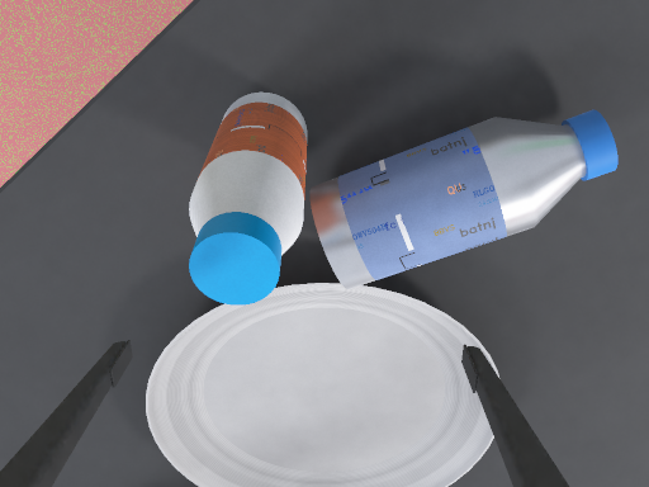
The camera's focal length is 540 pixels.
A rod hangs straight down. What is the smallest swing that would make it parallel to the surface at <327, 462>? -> roughly 90 degrees
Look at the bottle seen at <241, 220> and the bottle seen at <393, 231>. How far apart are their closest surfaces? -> roughly 0.3 inches
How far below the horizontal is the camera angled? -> roughly 57 degrees
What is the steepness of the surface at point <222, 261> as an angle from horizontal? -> roughly 0 degrees
